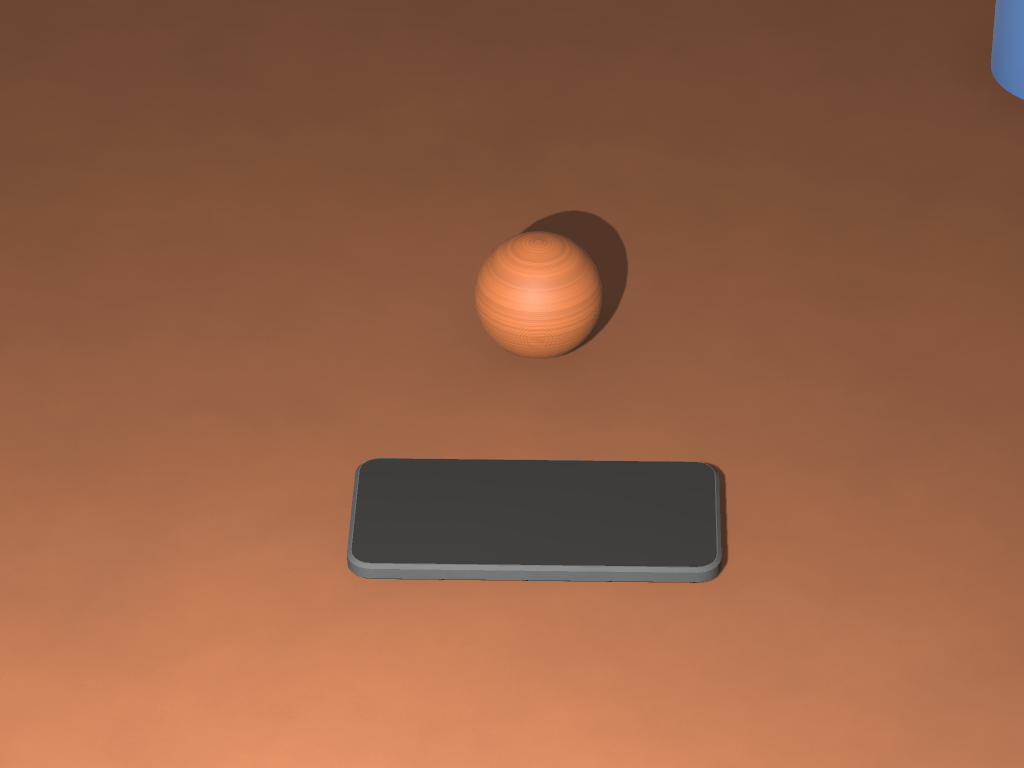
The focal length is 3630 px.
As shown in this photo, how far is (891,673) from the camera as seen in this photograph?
56.78 inches

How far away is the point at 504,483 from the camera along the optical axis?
60.25 inches

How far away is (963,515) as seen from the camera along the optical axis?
152.4 cm

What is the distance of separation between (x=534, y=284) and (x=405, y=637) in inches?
7.63

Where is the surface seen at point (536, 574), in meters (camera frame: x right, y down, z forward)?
(0.010, 0.078, 1.487)

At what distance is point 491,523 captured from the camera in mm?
1508

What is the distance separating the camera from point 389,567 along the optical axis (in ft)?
4.880

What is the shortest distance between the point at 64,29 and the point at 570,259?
388 mm

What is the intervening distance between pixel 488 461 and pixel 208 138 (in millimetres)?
305

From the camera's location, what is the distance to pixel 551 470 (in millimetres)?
1537

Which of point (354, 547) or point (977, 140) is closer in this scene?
point (354, 547)

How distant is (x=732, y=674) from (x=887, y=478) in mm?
146

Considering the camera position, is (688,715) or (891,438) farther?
(891,438)

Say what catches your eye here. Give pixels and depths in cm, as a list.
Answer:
- phone (535, 520): 151.0 cm

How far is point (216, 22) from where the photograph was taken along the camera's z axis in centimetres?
185.7

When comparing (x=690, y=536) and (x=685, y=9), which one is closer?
(x=690, y=536)

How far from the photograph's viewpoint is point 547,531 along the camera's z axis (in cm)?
150.4

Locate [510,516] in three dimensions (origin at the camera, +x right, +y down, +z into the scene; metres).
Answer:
(-0.001, 0.055, 1.512)
